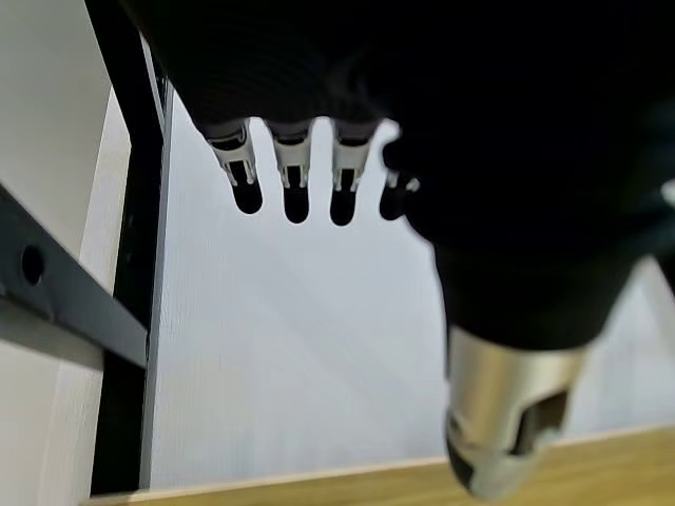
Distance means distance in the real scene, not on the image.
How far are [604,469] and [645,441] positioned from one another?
0.128ft

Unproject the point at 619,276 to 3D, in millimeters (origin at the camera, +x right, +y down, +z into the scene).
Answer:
(45, 1, 55)

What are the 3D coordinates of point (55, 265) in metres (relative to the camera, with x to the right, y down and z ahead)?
(-0.077, -0.002, 0.088)

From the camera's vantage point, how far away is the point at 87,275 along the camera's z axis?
10.9cm

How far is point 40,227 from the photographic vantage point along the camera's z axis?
0.08 meters

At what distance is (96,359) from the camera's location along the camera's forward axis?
0.14m

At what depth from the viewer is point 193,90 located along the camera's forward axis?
7.0cm

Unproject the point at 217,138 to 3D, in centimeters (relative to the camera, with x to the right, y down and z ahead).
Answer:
(-4.7, -5.0, 12.2)

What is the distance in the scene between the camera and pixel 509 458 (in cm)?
8.2

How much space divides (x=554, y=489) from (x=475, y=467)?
0.12m

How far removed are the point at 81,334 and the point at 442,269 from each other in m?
0.11

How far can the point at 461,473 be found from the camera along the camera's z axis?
0.09 metres

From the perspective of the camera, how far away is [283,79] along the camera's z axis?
6.4 centimetres

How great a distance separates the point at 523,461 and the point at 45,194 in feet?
1.02

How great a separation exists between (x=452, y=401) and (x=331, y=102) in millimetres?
74

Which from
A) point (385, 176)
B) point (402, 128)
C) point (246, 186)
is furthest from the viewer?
point (385, 176)

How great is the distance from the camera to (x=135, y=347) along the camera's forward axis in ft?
0.54

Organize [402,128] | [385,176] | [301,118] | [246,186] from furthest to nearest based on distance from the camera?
1. [385,176]
2. [246,186]
3. [301,118]
4. [402,128]

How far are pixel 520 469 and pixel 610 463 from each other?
14.3 centimetres

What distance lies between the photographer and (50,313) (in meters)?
0.08

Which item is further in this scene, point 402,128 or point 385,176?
point 385,176

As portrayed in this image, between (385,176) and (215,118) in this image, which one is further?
(385,176)
